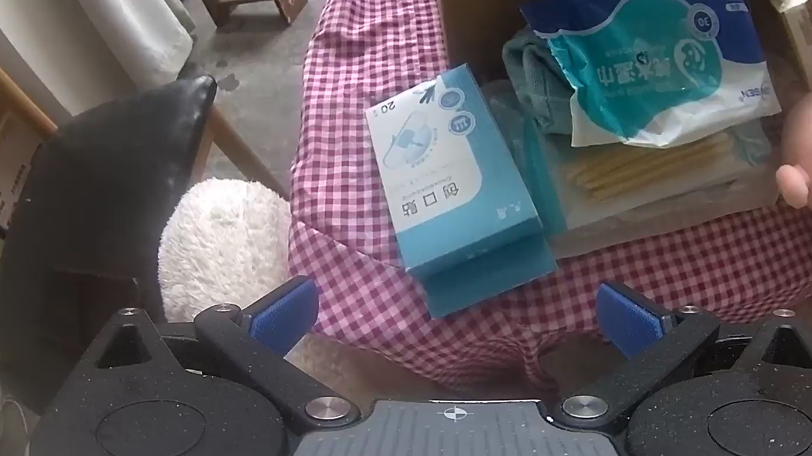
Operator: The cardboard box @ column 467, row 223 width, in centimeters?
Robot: Around 6.5 cm across.
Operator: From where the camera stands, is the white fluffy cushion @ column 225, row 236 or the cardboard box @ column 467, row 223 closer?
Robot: The closer one is the cardboard box.
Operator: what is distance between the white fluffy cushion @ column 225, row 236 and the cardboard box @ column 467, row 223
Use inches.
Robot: Around 6.7 in, point to point.
